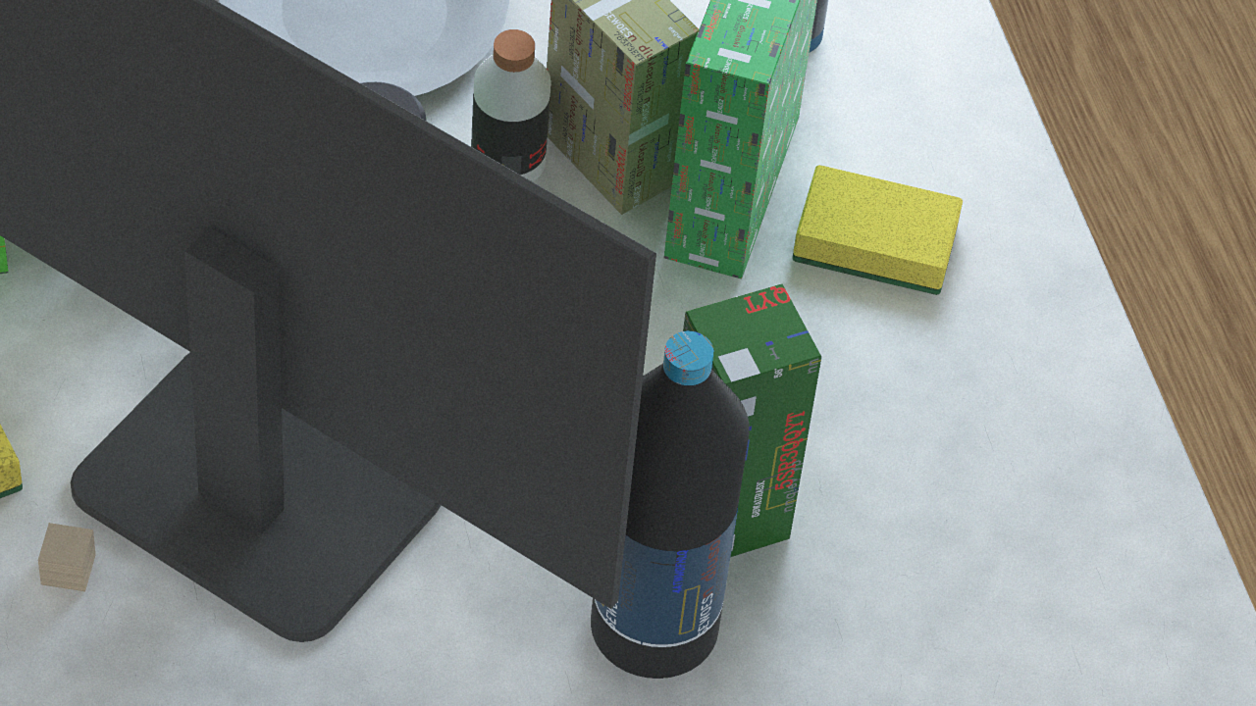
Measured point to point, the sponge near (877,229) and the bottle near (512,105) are 28 centimeters apart.
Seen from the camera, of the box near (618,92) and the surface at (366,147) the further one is the box near (618,92).
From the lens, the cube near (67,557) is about 243 centimeters away.
